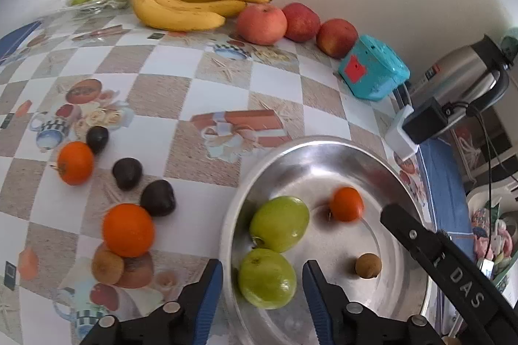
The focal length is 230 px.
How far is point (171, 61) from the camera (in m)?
0.218
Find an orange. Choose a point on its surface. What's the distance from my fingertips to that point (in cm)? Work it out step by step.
Where the fingertips would meet: at (259, 264), depth ≈ 13.1 cm
Orange: at (347, 204), depth ≈ 19.4 cm
Ahead = object depth − fingertip depth = 19.4 − 13.1 = 6.3 cm
Right of the fingertips ≈ 7.9 cm
Down from the fingertips ≈ -3.6 cm
Total distance = √(ahead² + right² + down²) = √(6.3² + 7.9² + (-3.6)²) = 10.7 cm
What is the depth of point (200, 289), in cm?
9.0
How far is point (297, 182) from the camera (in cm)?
21.0
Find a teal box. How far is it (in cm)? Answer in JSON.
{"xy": [374, 72], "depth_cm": 25.0}
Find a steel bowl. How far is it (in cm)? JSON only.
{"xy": [400, 188], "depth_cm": 22.3}
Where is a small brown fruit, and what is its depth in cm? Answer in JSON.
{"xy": [368, 265], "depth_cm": 18.9}
